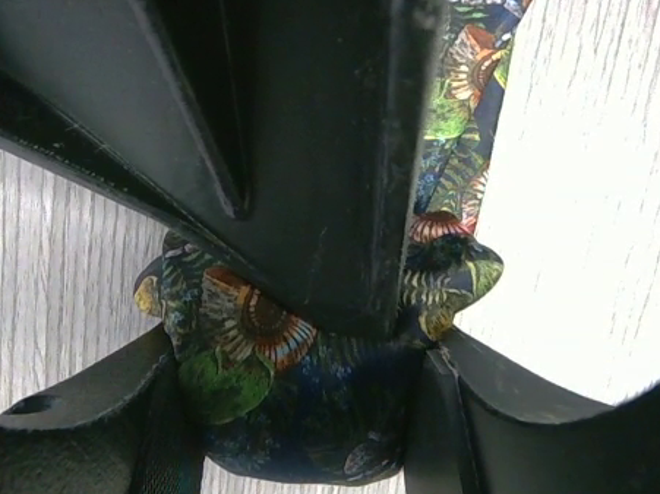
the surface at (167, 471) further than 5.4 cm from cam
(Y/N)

Y

